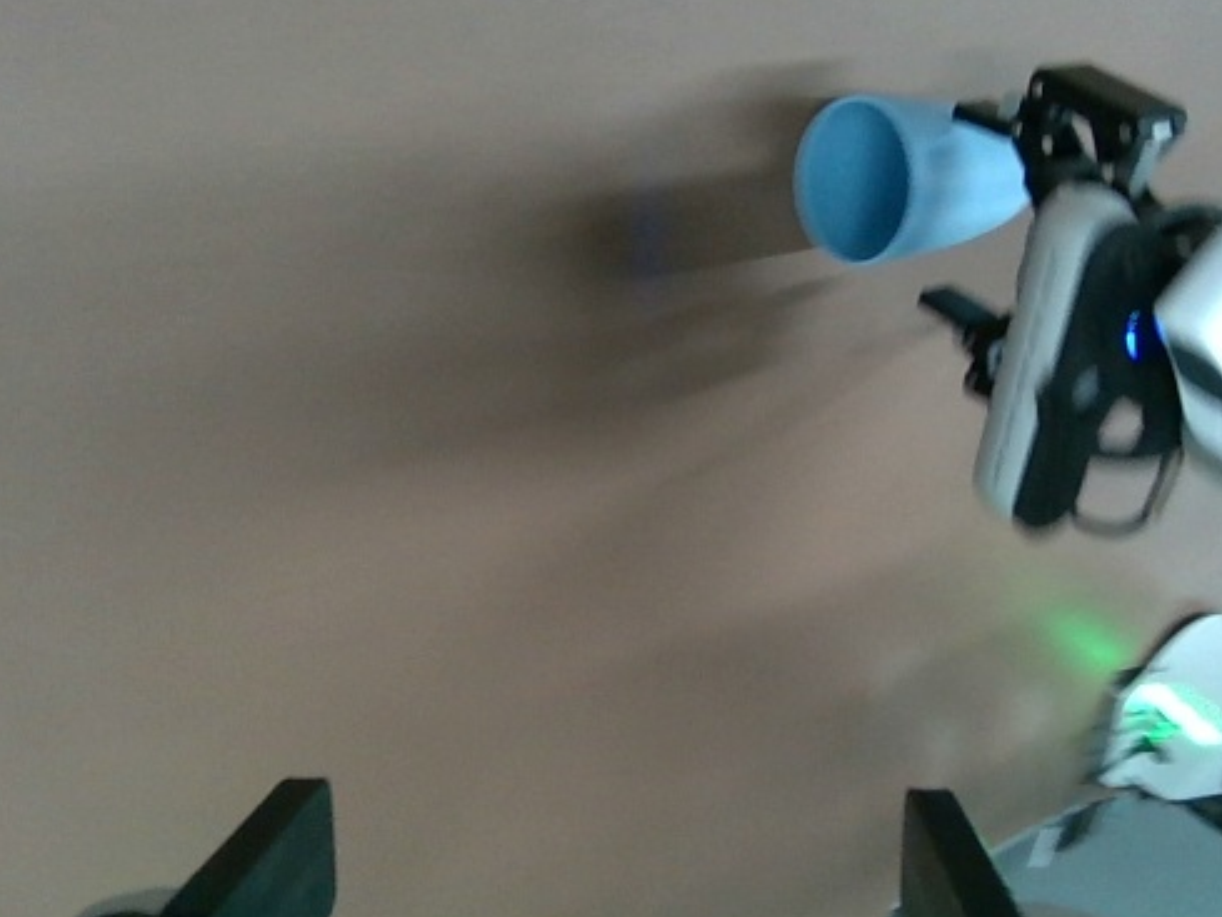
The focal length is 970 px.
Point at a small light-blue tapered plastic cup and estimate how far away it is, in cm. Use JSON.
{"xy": [898, 178], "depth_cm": 43.3}
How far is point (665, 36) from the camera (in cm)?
41.6
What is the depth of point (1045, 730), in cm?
90.6
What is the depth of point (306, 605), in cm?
45.8
